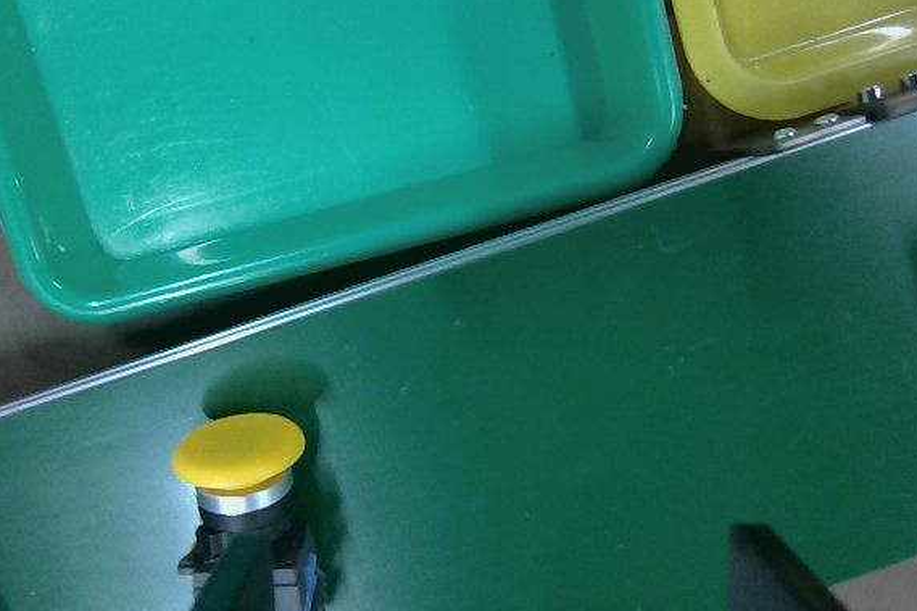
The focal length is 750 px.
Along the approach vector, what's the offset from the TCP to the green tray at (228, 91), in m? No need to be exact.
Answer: About 0.14 m, forward only.
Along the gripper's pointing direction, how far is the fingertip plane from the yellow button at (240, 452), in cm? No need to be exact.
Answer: 7 cm more.
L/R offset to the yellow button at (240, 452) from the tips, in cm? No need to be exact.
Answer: Close to 7 cm left.
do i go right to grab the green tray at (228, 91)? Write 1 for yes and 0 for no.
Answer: 0
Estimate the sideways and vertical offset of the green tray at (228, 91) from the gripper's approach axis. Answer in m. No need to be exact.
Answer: It's 0.09 m left and 0.11 m up in the gripper's frame.
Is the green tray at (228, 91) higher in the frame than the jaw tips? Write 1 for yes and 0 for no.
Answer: 1.
